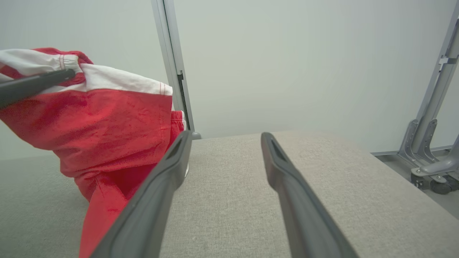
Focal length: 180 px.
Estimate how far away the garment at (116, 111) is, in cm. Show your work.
True size ≈ 15.4 cm
Opposite edges: (51, 150), (165, 84)
Size in pixels = sqrt((165 - 51)^2 + (150 - 84)^2) = 132 px
Depth = focal length * true size / size in pixels = 180 * 15.4 / 132 = 21.0 cm
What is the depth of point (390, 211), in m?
0.218
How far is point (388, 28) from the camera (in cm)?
59.1
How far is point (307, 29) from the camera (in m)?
0.595
